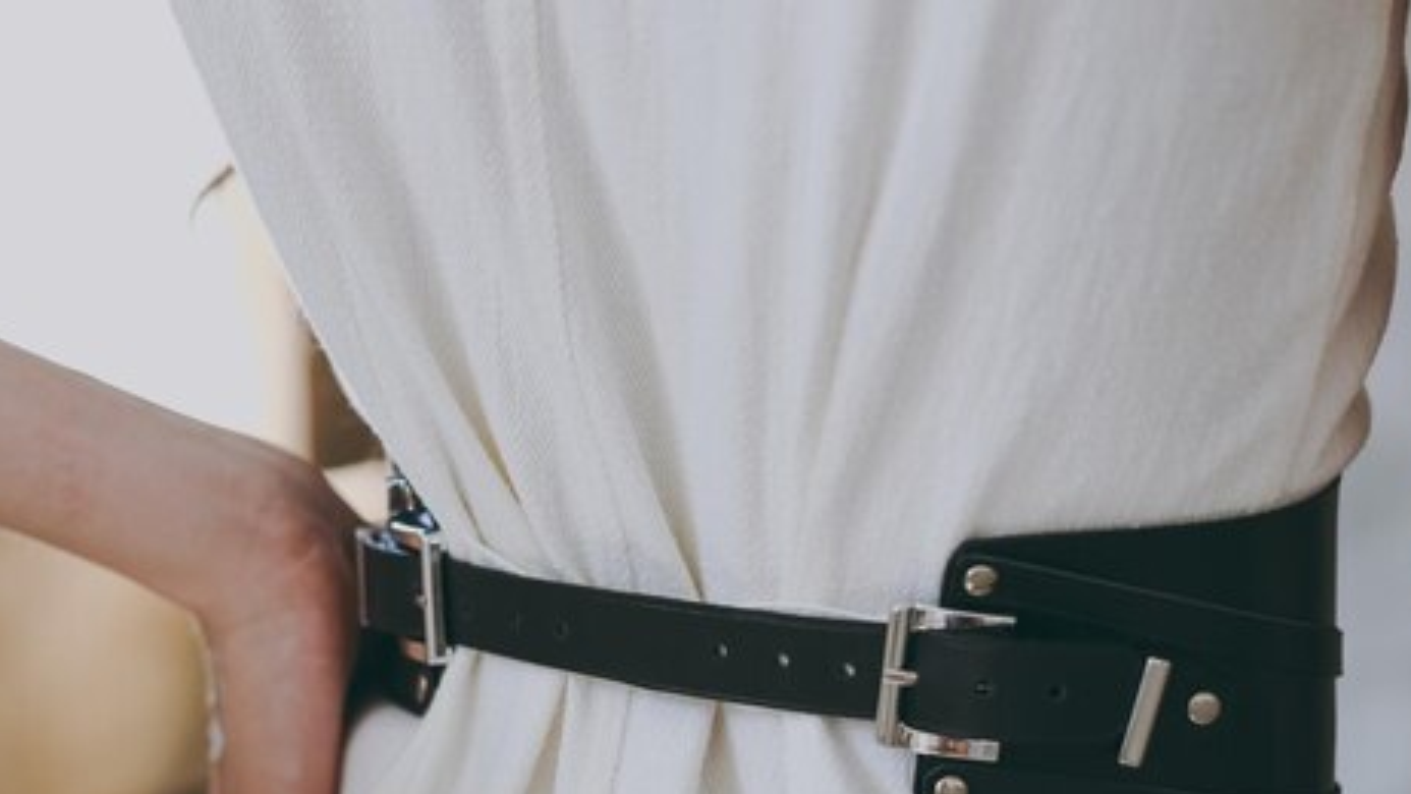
Q: How much is the width of the metal buckle at pixel column 908, row 679?
A: 40 mm
B: 346 mm
C: 168 mm
D: 82 mm
A: A: 40 mm
Q: please estimate depth for the metal buckle at pixel column 908, row 679
A: 761 mm
B: 356 mm
A: A: 761 mm
